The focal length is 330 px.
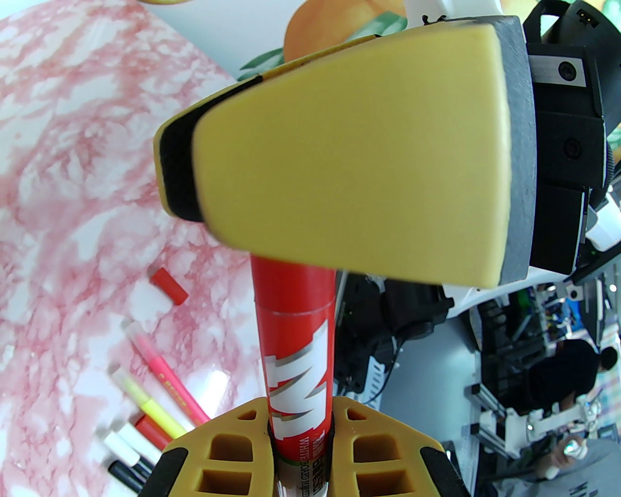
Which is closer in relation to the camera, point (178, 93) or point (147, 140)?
point (147, 140)

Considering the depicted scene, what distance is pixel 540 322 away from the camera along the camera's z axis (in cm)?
268.1

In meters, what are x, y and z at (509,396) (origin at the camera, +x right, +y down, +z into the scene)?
(1.749, 1.237, 2.098)

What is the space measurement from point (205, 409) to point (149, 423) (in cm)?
6.4

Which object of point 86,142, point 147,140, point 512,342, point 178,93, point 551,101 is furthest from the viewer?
point 512,342

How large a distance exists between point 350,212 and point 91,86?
432mm

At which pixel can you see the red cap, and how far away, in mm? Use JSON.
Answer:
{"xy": [292, 286], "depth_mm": 51}

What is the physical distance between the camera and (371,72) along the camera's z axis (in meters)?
0.030

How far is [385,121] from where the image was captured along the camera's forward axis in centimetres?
3.1

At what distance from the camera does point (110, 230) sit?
273mm

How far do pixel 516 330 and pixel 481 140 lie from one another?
363.8 cm

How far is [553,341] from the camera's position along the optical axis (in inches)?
95.17

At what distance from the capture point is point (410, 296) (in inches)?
14.45

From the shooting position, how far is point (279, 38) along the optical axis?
490mm

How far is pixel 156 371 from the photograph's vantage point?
0.801 ft

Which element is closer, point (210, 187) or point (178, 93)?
point (210, 187)

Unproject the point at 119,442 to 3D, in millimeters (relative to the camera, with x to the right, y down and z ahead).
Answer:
(-141, 149, 187)

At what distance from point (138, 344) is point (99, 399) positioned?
63 mm
